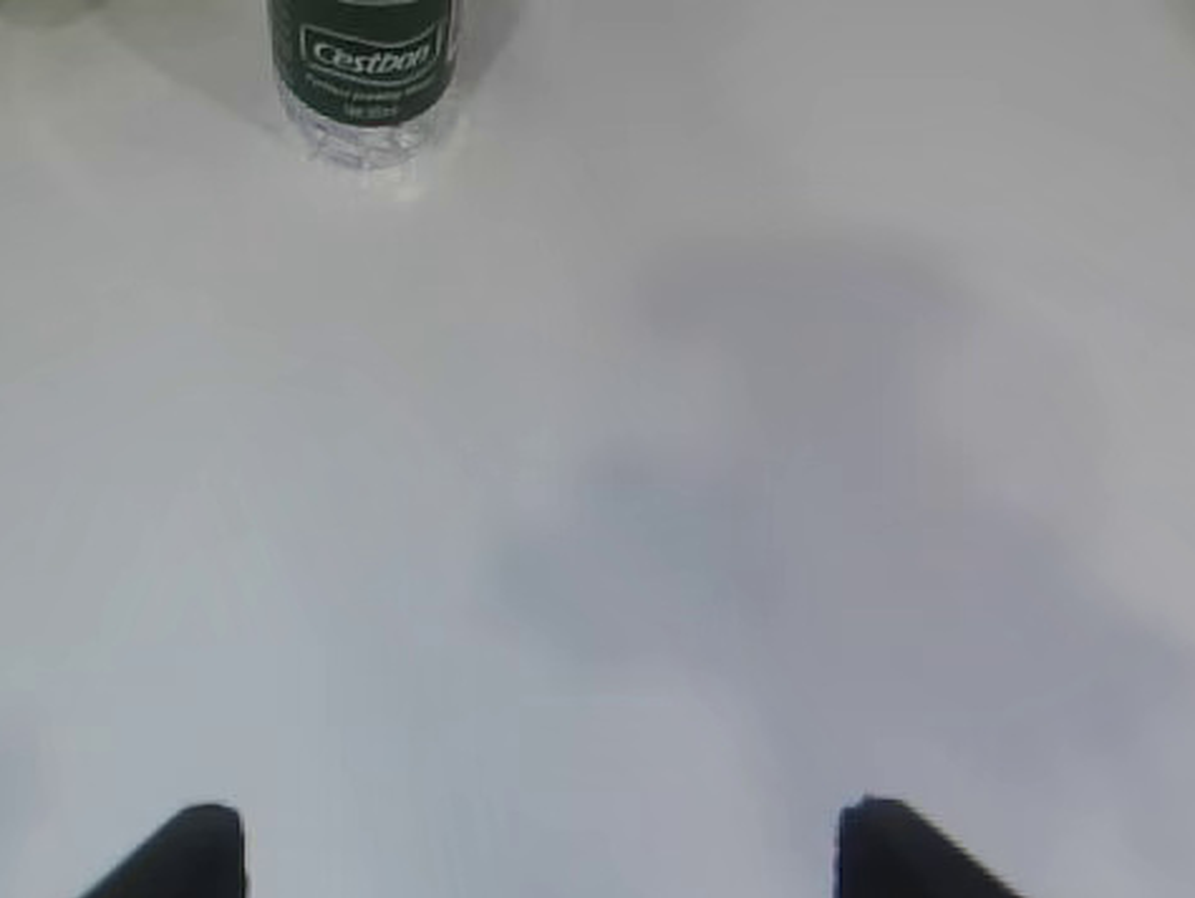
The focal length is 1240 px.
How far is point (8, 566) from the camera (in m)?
0.365
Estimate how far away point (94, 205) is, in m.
0.406
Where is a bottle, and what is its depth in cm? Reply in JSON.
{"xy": [364, 64], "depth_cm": 37.1}
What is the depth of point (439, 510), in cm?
38.6
